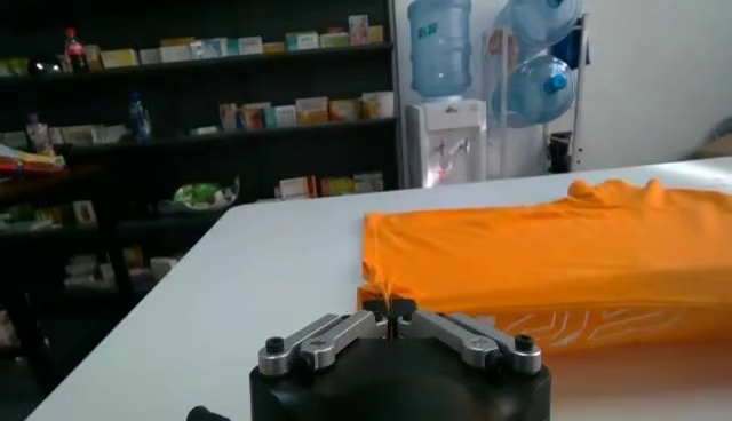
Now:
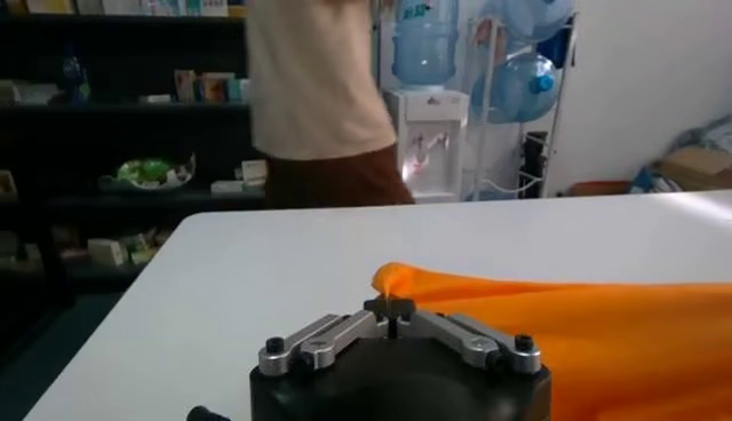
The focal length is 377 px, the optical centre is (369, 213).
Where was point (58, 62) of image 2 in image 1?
[126, 106]
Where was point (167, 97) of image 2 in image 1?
[213, 128]
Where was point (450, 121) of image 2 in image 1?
[469, 127]
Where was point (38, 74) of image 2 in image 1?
[110, 119]
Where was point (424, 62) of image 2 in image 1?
[441, 75]
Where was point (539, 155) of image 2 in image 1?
[565, 154]
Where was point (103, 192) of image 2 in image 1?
[162, 215]
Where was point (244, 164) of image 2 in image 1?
[282, 182]
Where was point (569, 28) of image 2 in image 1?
[579, 29]
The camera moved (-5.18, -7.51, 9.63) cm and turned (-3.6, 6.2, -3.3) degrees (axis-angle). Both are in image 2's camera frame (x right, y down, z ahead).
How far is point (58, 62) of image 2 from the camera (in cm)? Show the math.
Match in image 1: (126, 106)
Lens distortion: small
Corrected for the turn = (126, 106) rotated by (3.6, -6.2, 3.3) degrees = (65, 53)
Shift in y = 53 - 62 = -9 px, too small to triangulate
Estimated depth: about 159.0 cm
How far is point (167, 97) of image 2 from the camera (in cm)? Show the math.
Match in image 1: (213, 128)
Lens distortion: small
Corrected for the turn = (213, 128) rotated by (3.6, -6.2, 3.3) degrees = (166, 87)
Shift in y = 87 - 97 = -10 px
Pixels from centre = 87 - 213 = -126 px
Depth = (focal length * move down - pixels from centre * move ahead) / shift = (377 * (-7.51) - (-126) * 9.63) / (-10) = (-2831.27 - (-1213.38)) / (-10) = -1617.89 / (-10) = 161.8 cm
